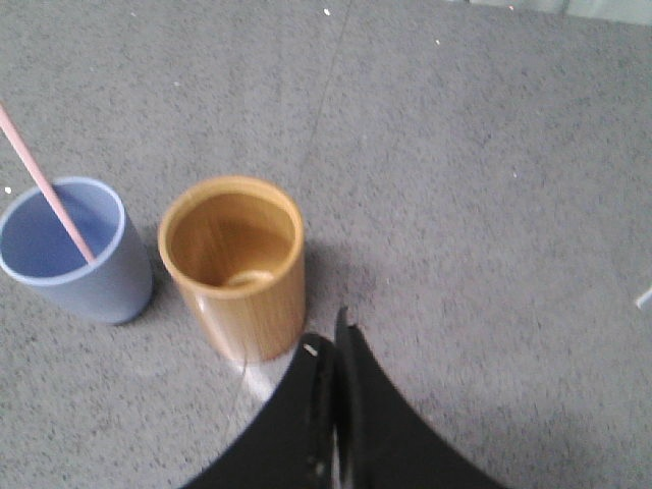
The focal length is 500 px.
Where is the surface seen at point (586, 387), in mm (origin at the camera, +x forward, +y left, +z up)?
(373, -194, -114)

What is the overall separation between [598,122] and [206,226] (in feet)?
1.342

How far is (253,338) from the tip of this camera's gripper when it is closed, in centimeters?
21.6

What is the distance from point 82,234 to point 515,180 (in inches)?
14.60

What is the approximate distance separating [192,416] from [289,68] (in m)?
0.363

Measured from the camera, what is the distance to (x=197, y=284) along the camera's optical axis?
0.268m

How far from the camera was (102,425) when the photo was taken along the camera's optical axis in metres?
0.358

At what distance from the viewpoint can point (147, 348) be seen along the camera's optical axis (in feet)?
1.264

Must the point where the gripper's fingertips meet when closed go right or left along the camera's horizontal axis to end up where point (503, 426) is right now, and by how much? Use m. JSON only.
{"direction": "right", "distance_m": 0.126}

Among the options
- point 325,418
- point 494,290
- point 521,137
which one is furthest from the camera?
point 521,137

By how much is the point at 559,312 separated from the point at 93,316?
0.356m

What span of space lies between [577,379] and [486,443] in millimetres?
87

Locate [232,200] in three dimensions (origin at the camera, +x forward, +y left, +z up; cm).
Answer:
(31.2, 5.6, 2.0)

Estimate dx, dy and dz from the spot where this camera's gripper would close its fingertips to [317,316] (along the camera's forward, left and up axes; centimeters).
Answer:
(28.2, 0.7, -3.5)

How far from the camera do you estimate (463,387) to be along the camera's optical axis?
37.2 centimetres

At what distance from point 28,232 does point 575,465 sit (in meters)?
0.398

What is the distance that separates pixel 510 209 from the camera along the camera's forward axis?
453 mm

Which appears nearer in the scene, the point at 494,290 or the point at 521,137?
the point at 494,290

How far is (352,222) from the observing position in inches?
17.47

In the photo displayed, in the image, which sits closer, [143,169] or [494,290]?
[494,290]

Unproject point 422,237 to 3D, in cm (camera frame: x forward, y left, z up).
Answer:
(43.7, -8.7, -0.4)

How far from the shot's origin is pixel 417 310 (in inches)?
15.85

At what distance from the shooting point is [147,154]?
0.482 meters

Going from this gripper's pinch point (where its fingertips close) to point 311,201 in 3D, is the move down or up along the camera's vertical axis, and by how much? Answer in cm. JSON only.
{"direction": "up", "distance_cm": 6.1}

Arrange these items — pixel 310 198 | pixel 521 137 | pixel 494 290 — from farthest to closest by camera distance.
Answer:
1. pixel 521 137
2. pixel 310 198
3. pixel 494 290

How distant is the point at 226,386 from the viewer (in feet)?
1.218
